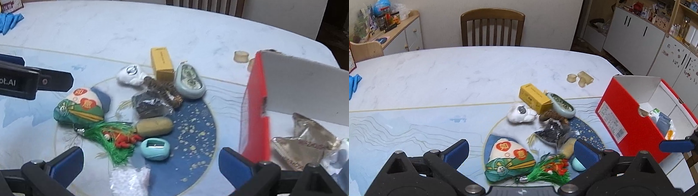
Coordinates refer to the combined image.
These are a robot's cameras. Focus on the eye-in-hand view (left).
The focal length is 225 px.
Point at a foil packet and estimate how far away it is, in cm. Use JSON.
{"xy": [305, 142], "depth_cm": 24.6}
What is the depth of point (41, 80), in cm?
17.6
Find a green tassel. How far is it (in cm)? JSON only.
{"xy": [115, 139], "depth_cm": 30.4}
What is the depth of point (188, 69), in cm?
40.3
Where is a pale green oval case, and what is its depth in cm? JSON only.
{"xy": [189, 82], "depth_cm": 37.5}
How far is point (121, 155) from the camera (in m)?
0.299
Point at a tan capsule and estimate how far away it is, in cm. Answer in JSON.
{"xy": [154, 127], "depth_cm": 31.4}
